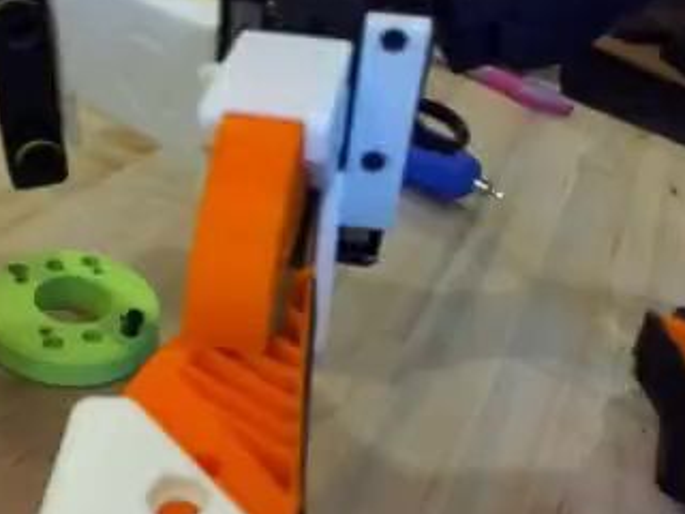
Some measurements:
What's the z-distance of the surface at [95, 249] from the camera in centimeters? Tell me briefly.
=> I'd estimate 45.3 centimeters.
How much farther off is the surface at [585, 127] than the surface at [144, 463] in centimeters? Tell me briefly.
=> Roughly 78.5 centimeters.
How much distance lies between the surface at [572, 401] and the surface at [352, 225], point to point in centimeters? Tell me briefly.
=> Looks like 27.2 centimeters.
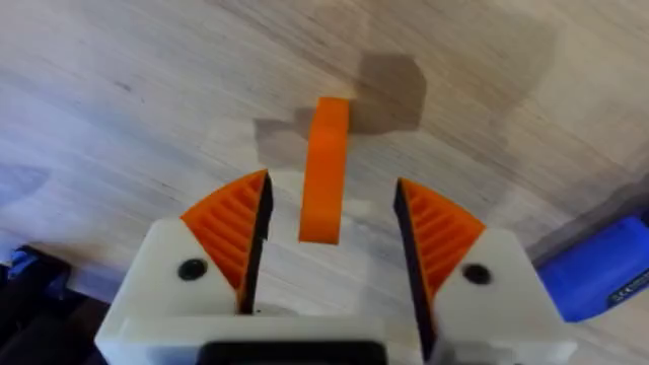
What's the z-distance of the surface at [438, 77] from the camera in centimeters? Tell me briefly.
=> I'd estimate 22.5 centimeters.
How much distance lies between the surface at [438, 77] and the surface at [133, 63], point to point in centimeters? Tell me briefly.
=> Looks like 18.9 centimeters.
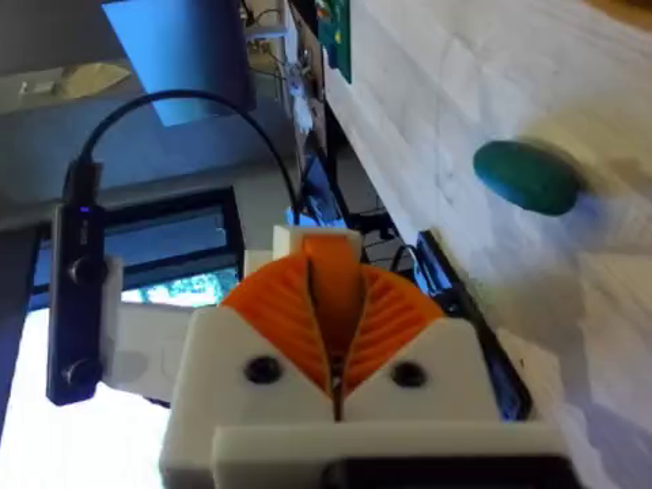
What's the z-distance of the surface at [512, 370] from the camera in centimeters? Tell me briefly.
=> I'd estimate 39.1 centimeters.
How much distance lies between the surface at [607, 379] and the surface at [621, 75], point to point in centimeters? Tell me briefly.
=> Looks like 16.7 centimeters.
